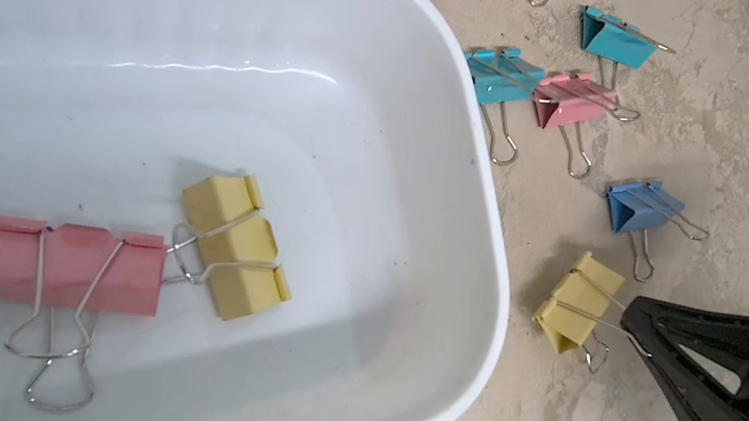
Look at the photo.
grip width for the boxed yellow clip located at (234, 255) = 28 mm
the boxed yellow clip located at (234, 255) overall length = 51 mm
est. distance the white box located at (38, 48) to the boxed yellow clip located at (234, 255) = 92 mm
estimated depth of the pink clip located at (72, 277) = 171 mm
